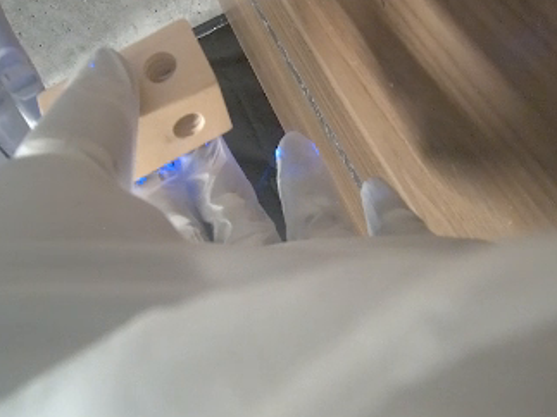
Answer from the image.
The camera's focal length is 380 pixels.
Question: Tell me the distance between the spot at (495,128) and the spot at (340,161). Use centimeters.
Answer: That's roughly 24.2 cm.

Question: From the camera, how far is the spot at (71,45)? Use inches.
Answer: Roughly 31.0 in from the viewpoint.

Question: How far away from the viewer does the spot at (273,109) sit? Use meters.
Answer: About 0.699 m from the camera.

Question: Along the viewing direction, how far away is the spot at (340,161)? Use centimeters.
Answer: I'd estimate 39.0 cm.

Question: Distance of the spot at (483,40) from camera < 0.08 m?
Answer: no

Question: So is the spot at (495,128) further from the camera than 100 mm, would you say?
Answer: yes

